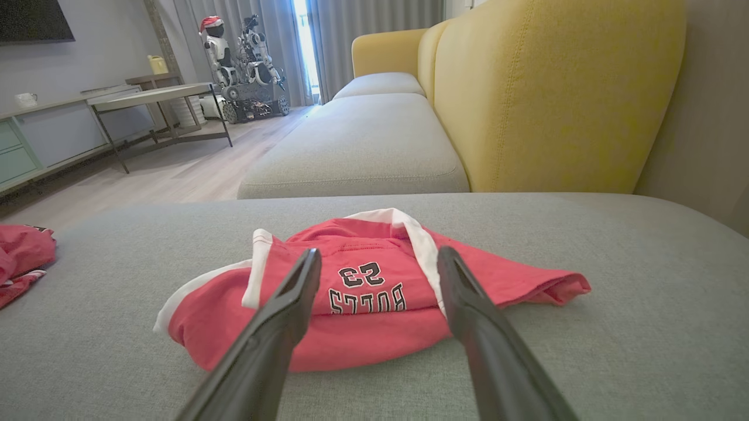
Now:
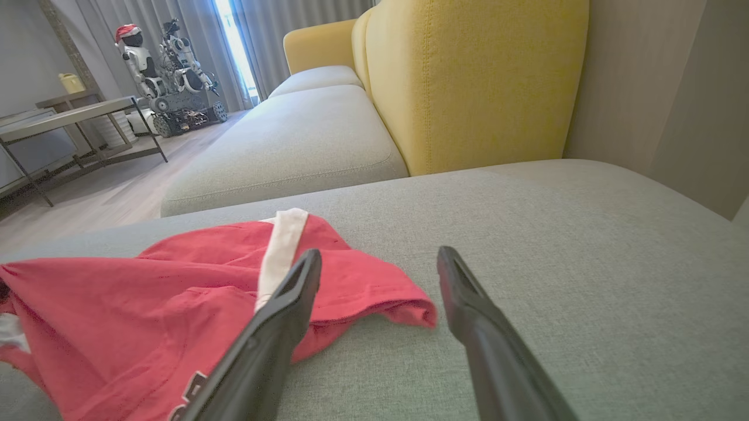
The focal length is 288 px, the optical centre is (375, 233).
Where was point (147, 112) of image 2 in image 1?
[219, 98]
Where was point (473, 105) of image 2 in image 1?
[550, 131]
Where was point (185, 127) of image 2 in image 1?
[250, 116]
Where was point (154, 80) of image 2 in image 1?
[229, 70]
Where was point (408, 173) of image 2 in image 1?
[470, 187]
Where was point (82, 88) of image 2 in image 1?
[166, 70]
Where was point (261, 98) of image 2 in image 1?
[322, 96]
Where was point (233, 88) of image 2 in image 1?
[298, 84]
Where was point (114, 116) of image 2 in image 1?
[190, 98]
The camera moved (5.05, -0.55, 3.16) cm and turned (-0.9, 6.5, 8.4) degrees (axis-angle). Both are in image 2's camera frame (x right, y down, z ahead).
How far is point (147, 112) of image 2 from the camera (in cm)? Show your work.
Match in image 1: (219, 98)
Lens distortion: small
Corrected for the turn = (219, 98) rotated by (0.9, -6.5, -8.4) degrees = (152, 111)
Parallax in x = 152 - 147 = 5 px, too small to triangulate
Depth: about 292.6 cm
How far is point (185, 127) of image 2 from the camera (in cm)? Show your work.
Match in image 1: (250, 116)
Lens distortion: small
Corrected for the turn = (250, 116) rotated by (0.9, -6.5, -8.4) degrees = (190, 127)
Parallax in x = 190 - 185 = 5 px, too small to triangulate
Depth: about 289.0 cm
